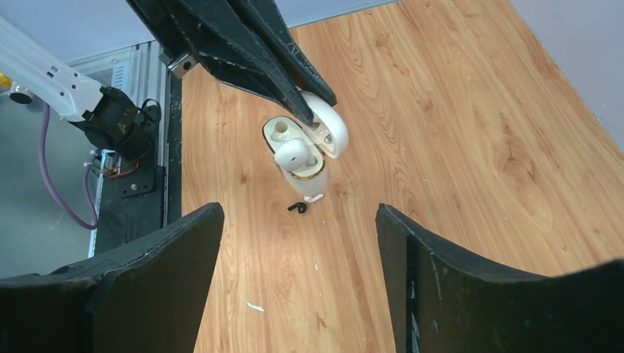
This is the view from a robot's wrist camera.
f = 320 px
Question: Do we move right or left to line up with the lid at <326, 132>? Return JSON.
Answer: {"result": "right"}

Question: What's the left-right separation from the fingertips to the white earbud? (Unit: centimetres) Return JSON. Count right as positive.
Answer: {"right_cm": -0.2}

